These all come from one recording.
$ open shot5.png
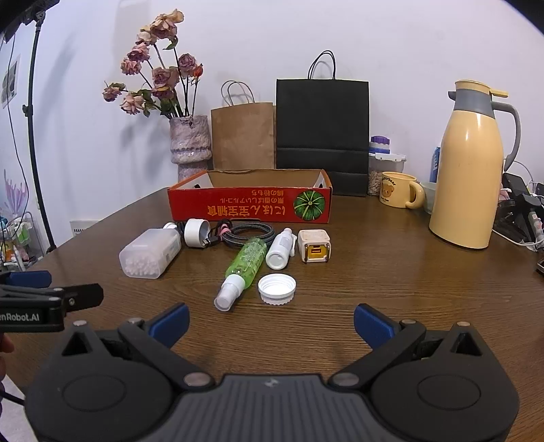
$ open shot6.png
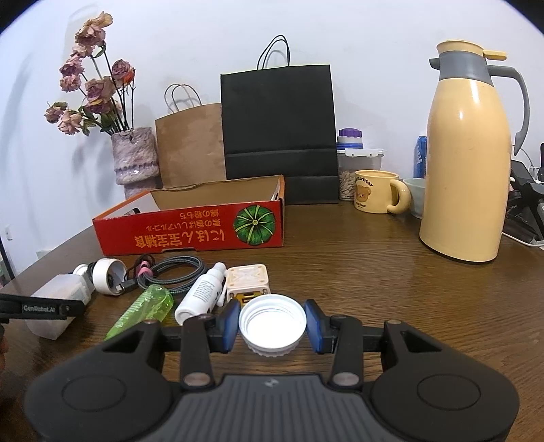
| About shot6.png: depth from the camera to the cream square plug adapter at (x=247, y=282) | 23 cm |
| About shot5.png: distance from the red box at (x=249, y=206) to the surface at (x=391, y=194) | 36 cm |
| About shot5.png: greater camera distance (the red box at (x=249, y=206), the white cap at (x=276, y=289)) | The red box |
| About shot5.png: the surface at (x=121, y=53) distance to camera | 68 cm |
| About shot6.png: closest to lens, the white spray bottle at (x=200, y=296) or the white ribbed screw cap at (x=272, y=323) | The white ribbed screw cap |
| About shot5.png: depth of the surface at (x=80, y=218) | 109 cm |
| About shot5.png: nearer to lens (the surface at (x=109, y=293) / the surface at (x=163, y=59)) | The surface at (x=109, y=293) |
